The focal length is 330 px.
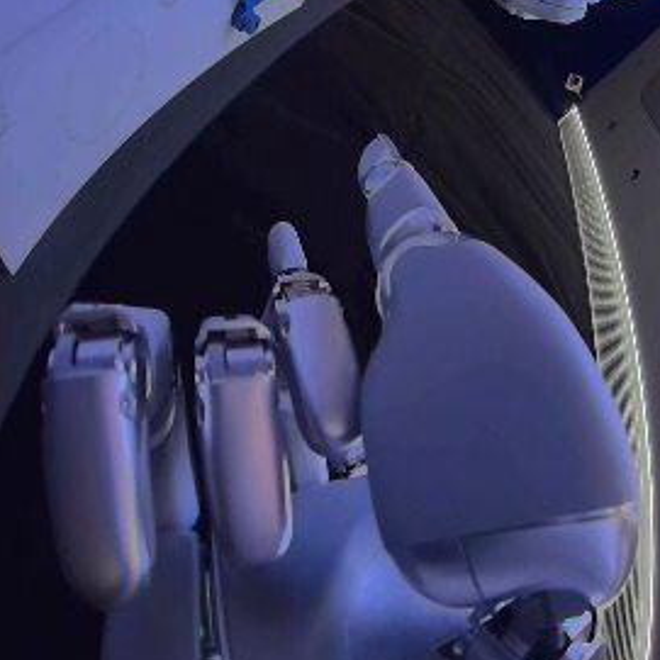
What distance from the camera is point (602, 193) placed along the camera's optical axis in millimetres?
1645

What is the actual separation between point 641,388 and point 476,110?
1407 mm

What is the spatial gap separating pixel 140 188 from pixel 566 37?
3291 millimetres

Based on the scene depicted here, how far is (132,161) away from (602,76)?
3.503 metres

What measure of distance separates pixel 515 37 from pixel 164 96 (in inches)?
125.19

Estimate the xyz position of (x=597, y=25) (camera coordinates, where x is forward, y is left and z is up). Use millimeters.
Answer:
(1643, -2193, 2020)

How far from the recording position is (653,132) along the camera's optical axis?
1.301 m

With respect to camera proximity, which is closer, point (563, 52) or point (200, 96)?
point (200, 96)

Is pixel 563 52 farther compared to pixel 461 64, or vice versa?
pixel 563 52

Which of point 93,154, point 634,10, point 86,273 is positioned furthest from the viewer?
point 634,10

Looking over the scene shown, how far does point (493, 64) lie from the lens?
6.072 feet

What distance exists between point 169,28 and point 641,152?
2567mm

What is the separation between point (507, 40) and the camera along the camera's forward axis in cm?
214.6

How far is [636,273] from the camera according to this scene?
1256mm

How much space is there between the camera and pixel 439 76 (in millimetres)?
1372

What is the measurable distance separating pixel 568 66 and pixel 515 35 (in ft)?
1.850

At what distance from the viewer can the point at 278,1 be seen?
286 mm

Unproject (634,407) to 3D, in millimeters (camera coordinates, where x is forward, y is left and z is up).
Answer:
(1055, -1332, -327)

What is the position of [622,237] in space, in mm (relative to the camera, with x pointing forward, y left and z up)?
(1406, -1708, 400)

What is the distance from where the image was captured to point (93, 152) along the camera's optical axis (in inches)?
6.91

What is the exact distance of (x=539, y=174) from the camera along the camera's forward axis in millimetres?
1657

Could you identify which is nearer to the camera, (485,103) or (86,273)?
(86,273)

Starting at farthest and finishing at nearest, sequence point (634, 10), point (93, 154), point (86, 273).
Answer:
point (634, 10)
point (86, 273)
point (93, 154)
